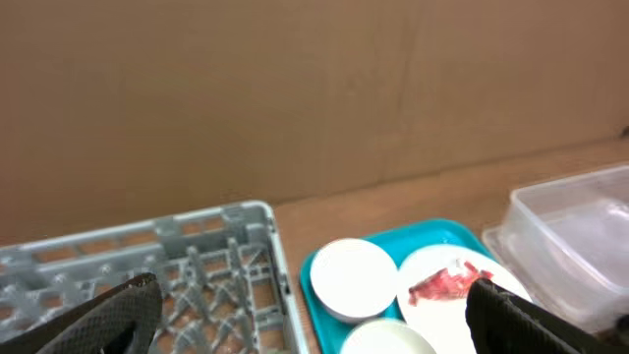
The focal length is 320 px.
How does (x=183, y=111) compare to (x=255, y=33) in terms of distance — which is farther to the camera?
(x=183, y=111)

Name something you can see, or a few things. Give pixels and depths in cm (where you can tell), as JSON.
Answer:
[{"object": "white bowl", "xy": [353, 278], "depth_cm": 44.4}, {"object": "wrapper", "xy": [444, 283], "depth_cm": 46.6}, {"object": "rack", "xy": [198, 247]}, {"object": "cardboard wall", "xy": [296, 98], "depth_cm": 48.9}]

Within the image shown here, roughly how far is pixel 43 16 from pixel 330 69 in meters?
0.343

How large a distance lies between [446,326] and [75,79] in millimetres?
578

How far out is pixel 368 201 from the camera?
0.633 m

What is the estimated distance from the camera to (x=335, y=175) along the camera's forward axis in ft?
2.029

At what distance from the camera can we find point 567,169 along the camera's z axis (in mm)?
712

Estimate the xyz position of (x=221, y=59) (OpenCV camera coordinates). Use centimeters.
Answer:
(-12.5, -15.8, 42.2)

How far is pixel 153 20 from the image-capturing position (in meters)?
0.372

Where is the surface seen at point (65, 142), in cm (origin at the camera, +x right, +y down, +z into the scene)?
(-35.1, -5.1, 44.3)

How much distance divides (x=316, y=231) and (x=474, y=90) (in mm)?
384

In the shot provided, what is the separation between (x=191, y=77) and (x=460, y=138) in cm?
51.8

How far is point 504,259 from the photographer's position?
1.689ft

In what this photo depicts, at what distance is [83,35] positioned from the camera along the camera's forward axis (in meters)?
0.365

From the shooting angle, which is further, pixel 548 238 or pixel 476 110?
pixel 476 110

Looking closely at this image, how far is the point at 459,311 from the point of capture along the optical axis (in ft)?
1.471

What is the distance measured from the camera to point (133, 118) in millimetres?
444

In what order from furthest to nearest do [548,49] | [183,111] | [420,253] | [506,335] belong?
[548,49] > [420,253] > [183,111] > [506,335]
